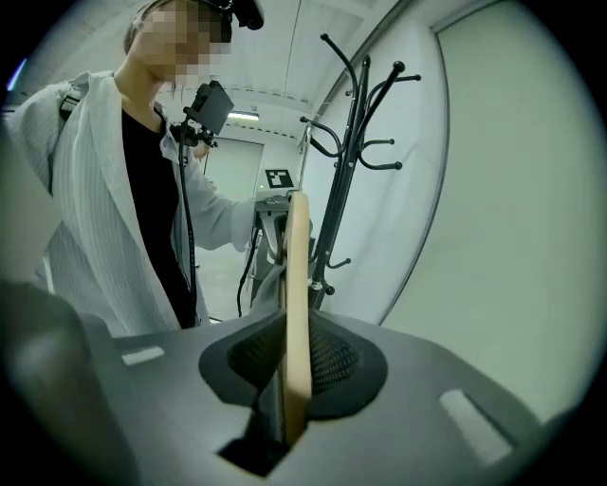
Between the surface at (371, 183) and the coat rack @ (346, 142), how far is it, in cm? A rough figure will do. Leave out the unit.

46

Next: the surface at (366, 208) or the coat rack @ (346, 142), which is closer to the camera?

coat rack @ (346, 142)

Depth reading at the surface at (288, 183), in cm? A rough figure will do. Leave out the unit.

28

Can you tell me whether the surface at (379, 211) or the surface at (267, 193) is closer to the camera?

surface at (267, 193)

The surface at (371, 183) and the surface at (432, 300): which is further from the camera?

surface at (371, 183)

